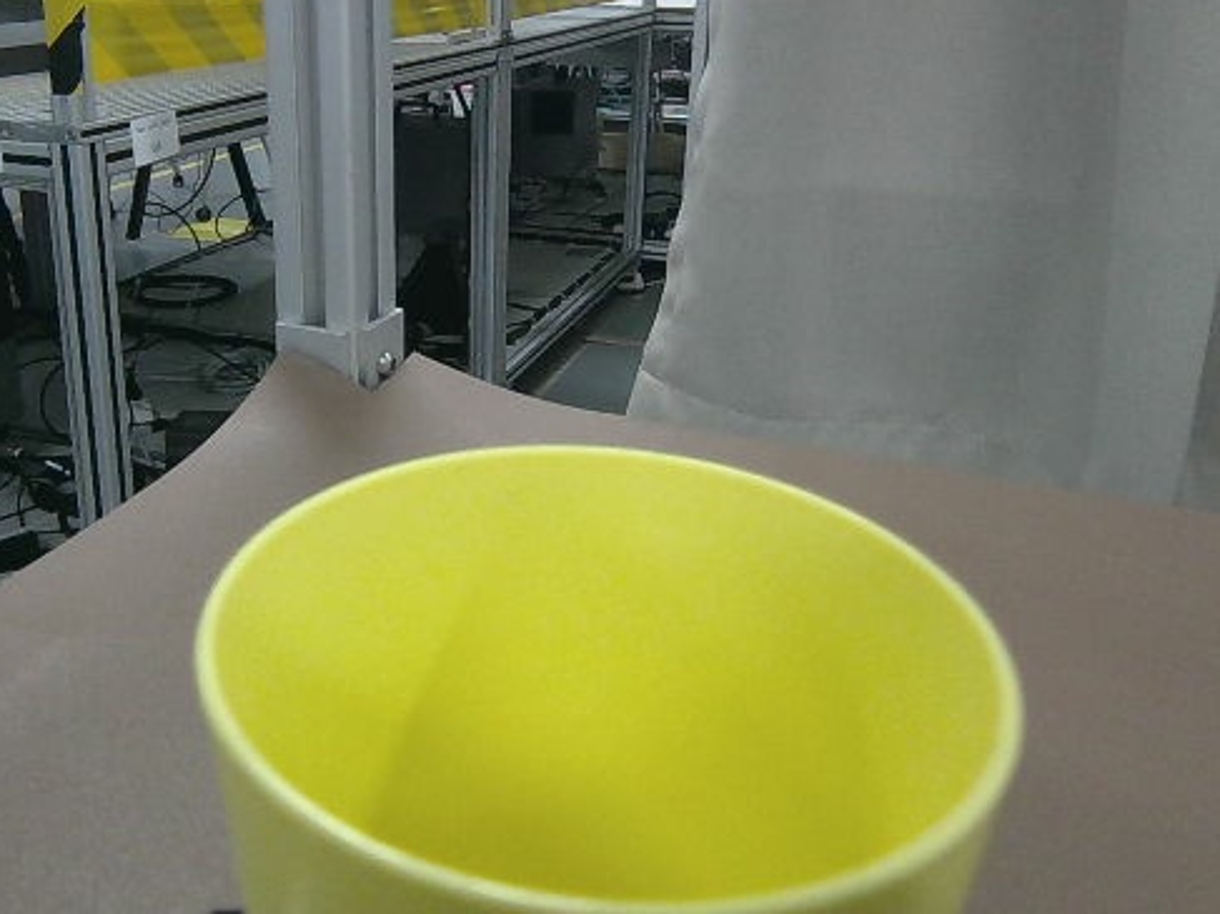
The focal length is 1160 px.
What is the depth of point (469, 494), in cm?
16.5
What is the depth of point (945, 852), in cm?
10.2
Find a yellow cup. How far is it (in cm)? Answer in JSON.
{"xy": [397, 624], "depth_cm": 15.9}
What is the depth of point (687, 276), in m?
0.933
